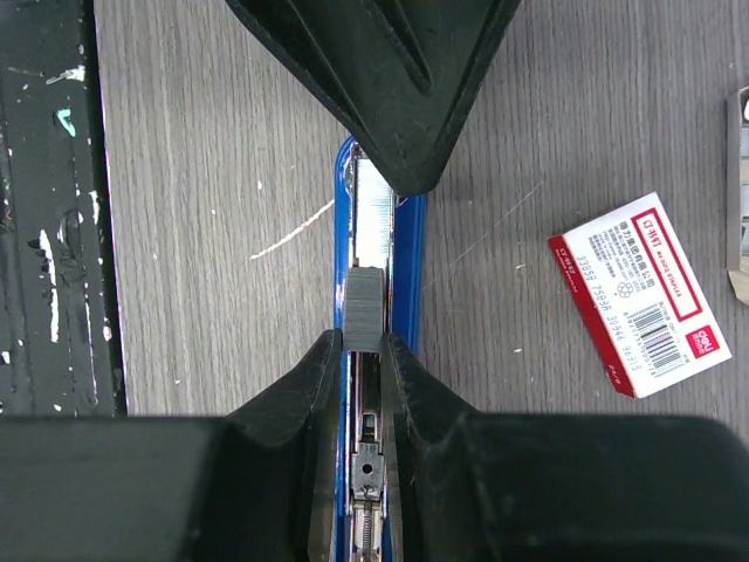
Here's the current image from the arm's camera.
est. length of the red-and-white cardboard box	2.7 inches
